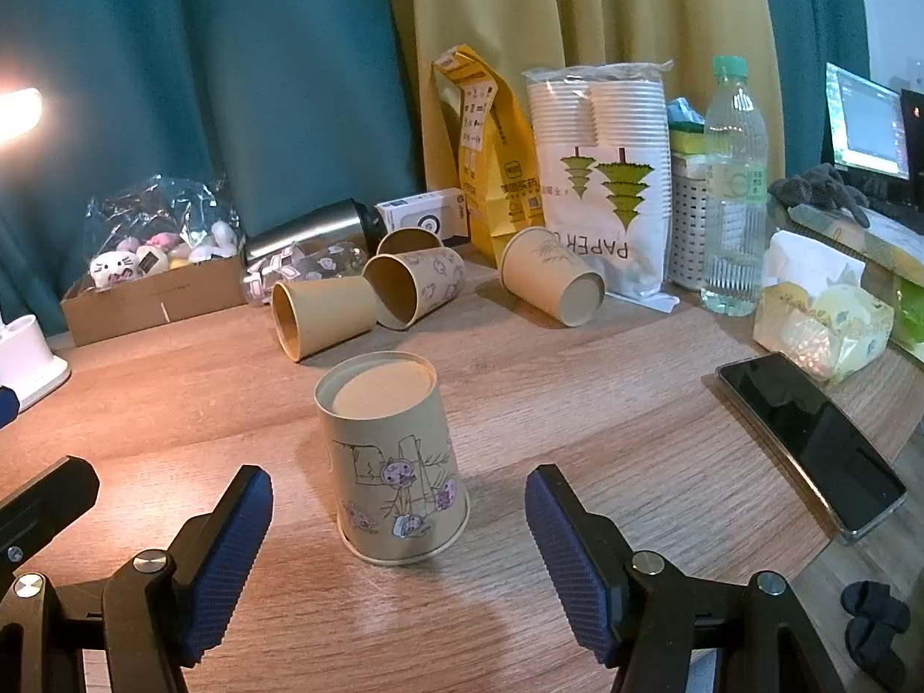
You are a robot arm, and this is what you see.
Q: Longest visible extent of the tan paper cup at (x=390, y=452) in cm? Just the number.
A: 10
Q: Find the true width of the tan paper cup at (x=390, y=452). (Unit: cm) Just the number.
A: 5
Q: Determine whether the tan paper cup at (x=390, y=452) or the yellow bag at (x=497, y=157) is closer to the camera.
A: tan paper cup
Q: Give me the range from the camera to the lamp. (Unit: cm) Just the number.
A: 38
